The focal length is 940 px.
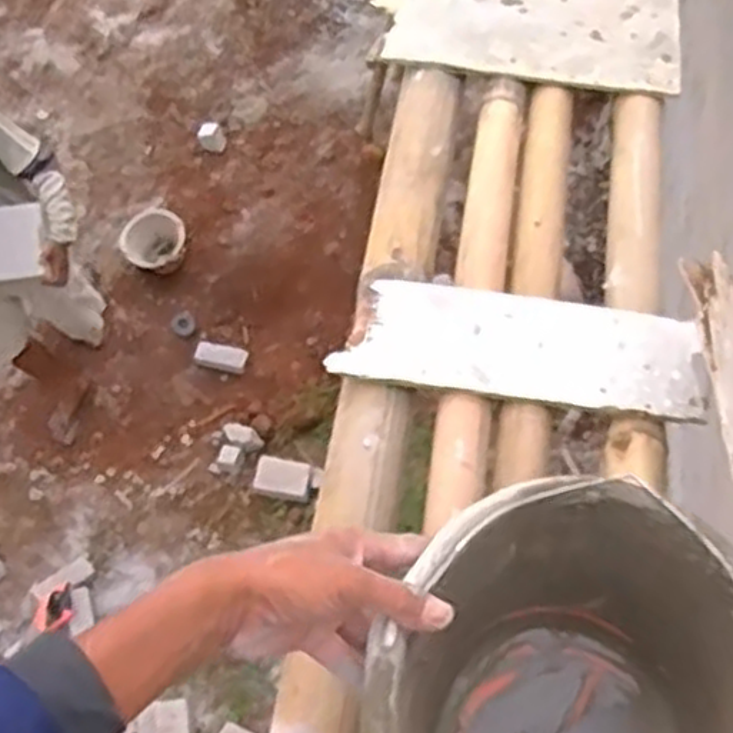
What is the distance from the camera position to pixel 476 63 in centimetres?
113.1

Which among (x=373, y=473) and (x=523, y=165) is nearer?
(x=373, y=473)

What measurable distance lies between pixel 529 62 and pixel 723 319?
1.703 feet

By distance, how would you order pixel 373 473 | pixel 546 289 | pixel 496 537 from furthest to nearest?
pixel 546 289, pixel 373 473, pixel 496 537

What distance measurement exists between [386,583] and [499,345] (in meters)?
0.407

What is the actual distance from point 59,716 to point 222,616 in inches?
3.81

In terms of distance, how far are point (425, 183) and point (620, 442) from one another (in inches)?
14.79

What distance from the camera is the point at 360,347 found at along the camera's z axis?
91.7cm

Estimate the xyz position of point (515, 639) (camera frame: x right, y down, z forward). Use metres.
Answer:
(0.123, 0.225, 0.760)

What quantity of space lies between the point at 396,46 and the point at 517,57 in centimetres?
14.9

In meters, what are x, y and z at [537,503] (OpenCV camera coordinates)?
(0.118, 0.094, 0.629)

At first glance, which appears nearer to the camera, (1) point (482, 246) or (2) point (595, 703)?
(2) point (595, 703)

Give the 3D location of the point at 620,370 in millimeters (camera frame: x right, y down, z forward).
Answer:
(253, 4, 906)

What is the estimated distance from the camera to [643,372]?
0.904m

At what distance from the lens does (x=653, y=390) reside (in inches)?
35.14

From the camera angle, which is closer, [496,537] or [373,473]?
[496,537]

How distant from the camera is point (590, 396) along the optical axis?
0.893 meters

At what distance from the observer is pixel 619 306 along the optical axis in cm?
97.6

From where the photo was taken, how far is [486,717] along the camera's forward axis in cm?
73.2

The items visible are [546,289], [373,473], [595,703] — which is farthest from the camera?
[546,289]

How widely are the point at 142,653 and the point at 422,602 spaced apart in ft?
0.531

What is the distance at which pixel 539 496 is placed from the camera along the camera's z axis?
2.052 feet

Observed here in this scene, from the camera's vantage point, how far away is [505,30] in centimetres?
116.3
